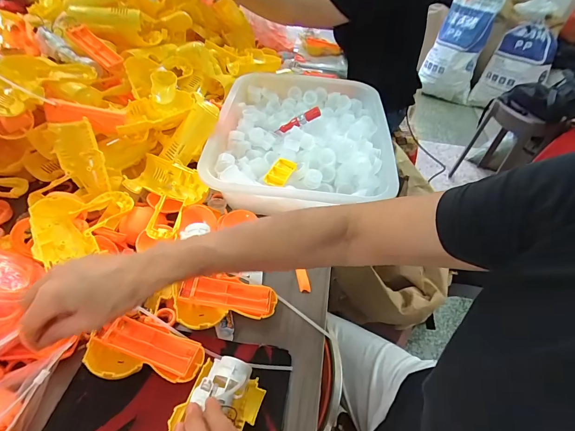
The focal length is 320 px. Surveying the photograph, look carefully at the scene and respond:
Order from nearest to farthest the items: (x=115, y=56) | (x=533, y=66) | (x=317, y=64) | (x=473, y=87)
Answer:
(x=115, y=56), (x=317, y=64), (x=533, y=66), (x=473, y=87)

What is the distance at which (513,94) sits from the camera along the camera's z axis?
137.5 cm

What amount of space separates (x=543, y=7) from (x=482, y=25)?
51.1 centimetres

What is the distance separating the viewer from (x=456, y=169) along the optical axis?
5.589 ft

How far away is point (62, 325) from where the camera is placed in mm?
282

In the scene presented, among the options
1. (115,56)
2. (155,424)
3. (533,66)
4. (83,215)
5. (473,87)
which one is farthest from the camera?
(473,87)

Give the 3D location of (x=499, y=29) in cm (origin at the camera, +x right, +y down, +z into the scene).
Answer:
(128.8, -113.5, 195.8)

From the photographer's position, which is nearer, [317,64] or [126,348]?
[126,348]

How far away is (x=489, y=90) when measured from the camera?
2095mm

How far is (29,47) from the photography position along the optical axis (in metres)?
0.553

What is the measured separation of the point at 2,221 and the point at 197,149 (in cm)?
31.0

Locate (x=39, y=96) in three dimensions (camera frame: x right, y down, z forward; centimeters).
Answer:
(-34.7, -16.7, 45.0)

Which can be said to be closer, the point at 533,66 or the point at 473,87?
the point at 533,66

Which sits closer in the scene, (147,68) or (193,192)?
(193,192)

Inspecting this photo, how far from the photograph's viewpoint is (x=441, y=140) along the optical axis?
1.951m

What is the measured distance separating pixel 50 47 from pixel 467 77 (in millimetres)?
2280

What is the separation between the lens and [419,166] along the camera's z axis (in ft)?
5.682

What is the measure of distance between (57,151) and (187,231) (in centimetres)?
22.4

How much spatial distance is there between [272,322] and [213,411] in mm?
137

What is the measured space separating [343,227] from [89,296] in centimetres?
24.1

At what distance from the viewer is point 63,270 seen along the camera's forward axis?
0.284 m

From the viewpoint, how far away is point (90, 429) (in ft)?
1.144

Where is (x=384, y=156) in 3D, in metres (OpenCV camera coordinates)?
(0.160, -0.098, 0.532)
